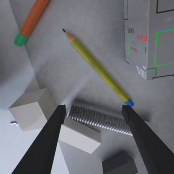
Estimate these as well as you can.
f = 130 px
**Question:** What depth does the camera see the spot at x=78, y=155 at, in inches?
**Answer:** 9

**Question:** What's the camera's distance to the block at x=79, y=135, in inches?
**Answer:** 7

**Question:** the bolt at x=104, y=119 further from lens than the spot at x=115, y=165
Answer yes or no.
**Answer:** No.

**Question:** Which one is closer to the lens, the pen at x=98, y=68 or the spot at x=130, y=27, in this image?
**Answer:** spot at x=130, y=27

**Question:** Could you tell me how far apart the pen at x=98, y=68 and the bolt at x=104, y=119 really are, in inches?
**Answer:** 3

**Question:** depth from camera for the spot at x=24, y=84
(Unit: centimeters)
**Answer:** 17

